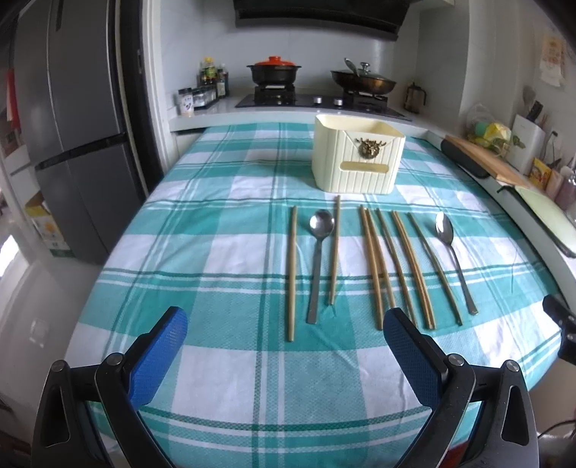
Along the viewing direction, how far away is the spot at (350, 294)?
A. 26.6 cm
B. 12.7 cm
A.
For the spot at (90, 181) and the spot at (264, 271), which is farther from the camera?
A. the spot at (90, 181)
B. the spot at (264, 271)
A.
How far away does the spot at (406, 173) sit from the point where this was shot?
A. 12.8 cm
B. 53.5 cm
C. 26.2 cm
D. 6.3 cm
B.
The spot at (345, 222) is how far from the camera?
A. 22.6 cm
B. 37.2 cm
B.
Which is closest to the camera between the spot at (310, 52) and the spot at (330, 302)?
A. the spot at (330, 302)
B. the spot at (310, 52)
A.
